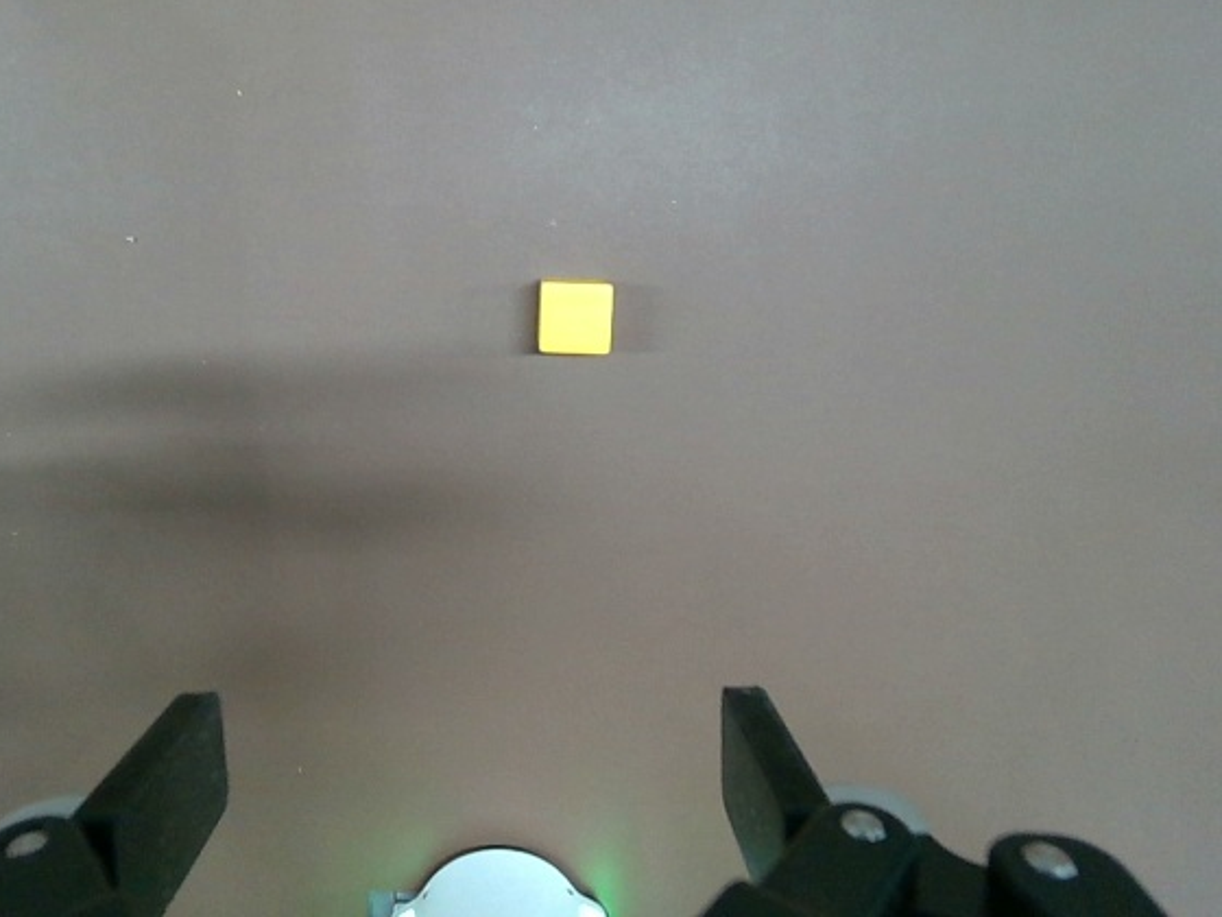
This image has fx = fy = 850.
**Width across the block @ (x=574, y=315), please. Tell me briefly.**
The real width of the block @ (x=574, y=315) is roughly 0.055 meters.

